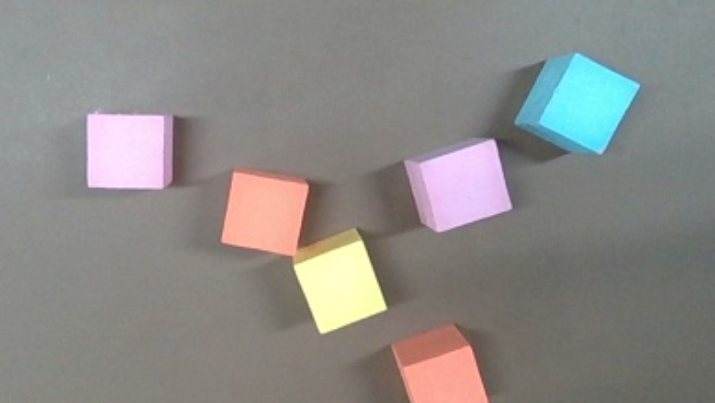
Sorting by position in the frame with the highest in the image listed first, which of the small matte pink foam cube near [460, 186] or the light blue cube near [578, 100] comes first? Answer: the light blue cube
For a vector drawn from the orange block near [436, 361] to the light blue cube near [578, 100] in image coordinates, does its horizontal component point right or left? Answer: right
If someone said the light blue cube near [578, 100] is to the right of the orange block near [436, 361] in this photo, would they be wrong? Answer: no
